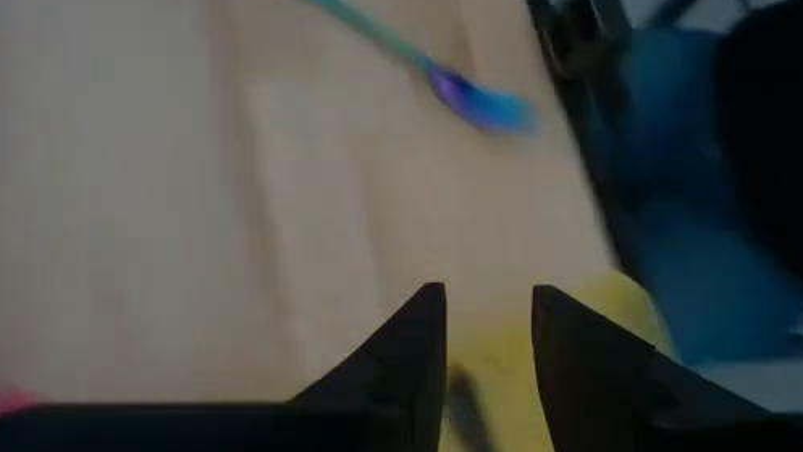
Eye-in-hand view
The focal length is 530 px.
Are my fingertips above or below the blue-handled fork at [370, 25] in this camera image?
below
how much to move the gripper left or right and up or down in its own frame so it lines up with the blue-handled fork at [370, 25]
0.060m to the left, then 0.060m up
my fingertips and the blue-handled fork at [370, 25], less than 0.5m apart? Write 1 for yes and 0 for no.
1
